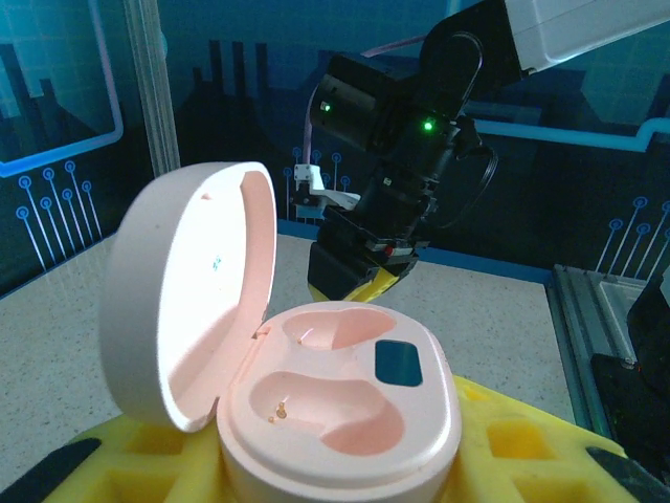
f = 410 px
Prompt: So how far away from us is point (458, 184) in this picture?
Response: ~0.648 m

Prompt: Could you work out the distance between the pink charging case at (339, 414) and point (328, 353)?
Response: ~0.014 m

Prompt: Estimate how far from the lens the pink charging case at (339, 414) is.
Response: ~0.074 m

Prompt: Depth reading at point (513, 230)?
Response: ~0.660 m

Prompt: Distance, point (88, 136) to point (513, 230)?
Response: ~0.699 m

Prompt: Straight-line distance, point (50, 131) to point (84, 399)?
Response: ~0.404 m

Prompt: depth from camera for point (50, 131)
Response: ~0.585 m

